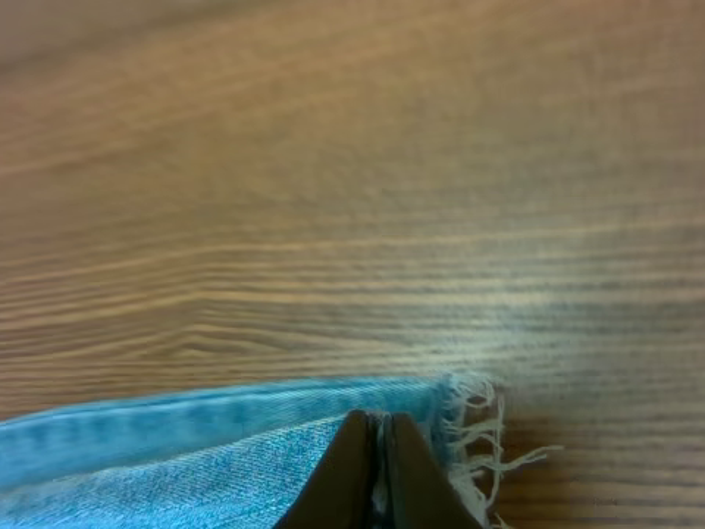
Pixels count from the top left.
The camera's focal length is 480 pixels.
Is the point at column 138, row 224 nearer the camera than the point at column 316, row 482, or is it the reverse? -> the point at column 316, row 482
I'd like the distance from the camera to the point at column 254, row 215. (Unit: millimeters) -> 204 mm
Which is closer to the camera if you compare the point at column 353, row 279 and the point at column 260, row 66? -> the point at column 353, row 279
